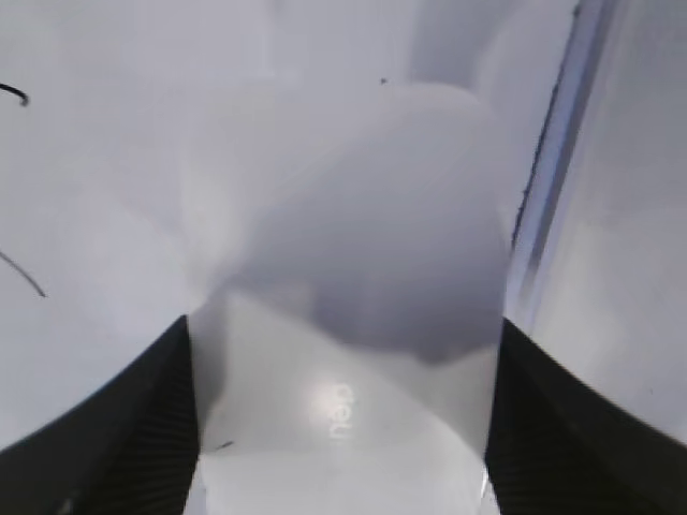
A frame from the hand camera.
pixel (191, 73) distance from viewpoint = 196 mm
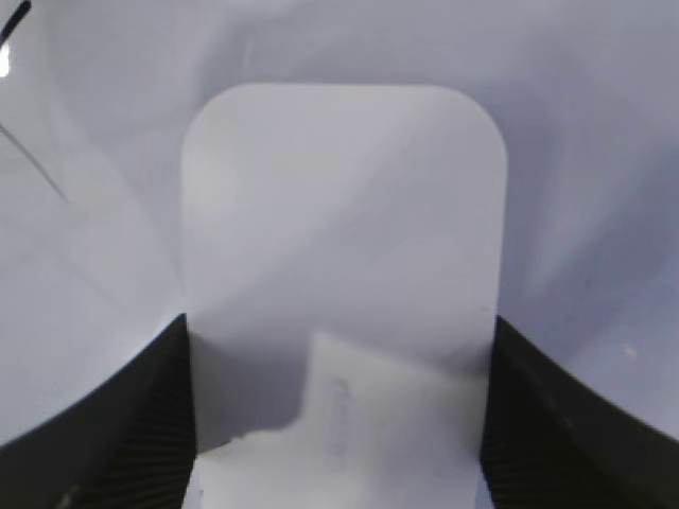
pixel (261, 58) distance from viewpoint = 113 mm
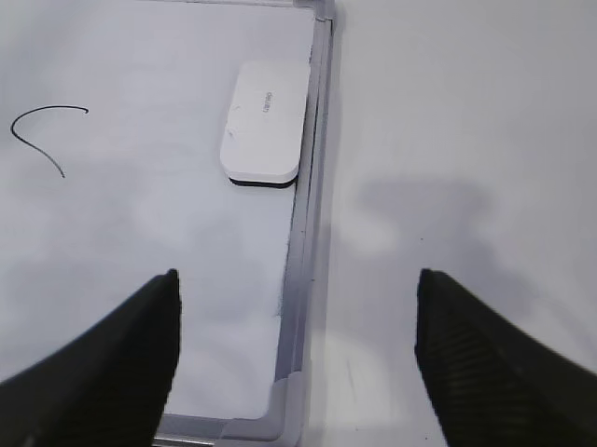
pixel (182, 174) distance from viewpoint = 377 mm
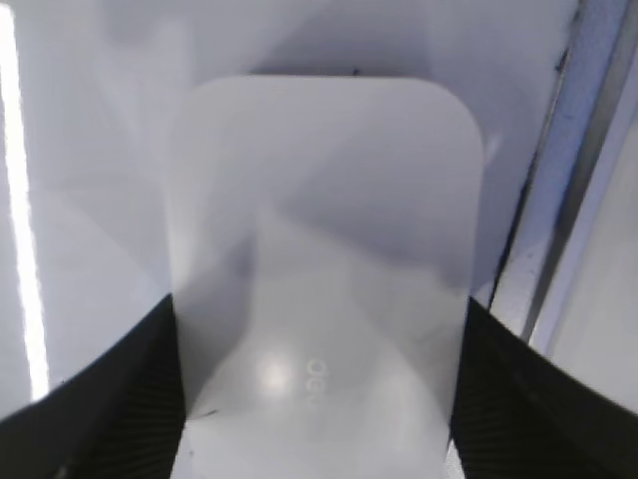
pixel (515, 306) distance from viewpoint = 139 mm
